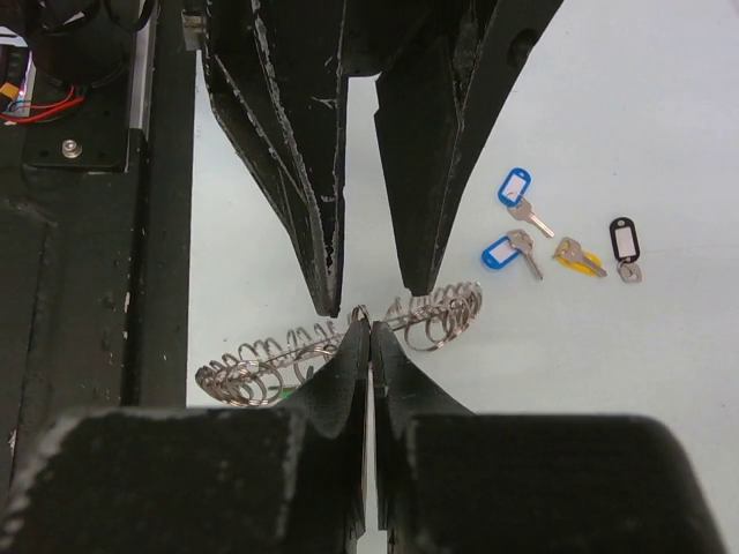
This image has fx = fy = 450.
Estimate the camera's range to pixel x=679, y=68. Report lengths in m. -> 0.549
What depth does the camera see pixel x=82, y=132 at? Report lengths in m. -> 0.361
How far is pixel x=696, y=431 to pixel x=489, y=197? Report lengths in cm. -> 28.1
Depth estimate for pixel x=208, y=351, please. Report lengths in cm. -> 33.5
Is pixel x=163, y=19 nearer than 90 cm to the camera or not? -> Yes
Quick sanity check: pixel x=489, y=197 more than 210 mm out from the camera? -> Yes
